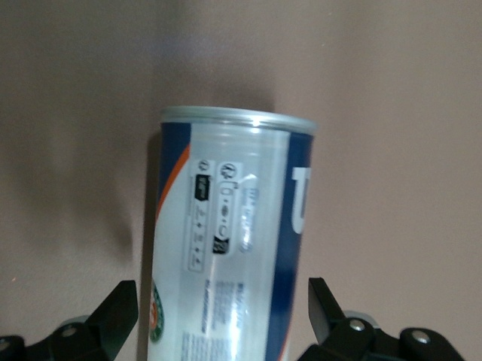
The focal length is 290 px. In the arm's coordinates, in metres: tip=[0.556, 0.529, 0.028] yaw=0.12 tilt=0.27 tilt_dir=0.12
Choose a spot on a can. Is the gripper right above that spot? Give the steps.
Can: at (235, 169)
Spot straight below the gripper: (223, 287)
Gap right in the picture ~ -0.002 m
Gap up in the picture ~ 0.070 m
Picture right, in the arm's axes = (cos(yaw), sin(yaw)) = (cos(0.12), sin(0.12)) = (0.993, 0.120)
Picture up, in the arm's axes = (-sin(yaw), cos(yaw)) = (-0.120, 0.993)
Move = gap right * picture right + gap up * picture up = -0.002 * (0.993, 0.120) + 0.070 * (-0.120, 0.993) = (-0.010, 0.069) m
New position = tip + move = (0.556, 0.529) + (-0.010, 0.069) = (0.546, 0.598) m
Length of the move = sqrt((-0.010)**2 + 0.069**2) = 0.070 m
Lined up (within 0.02 m)? 0.070 >= 0.02, so no
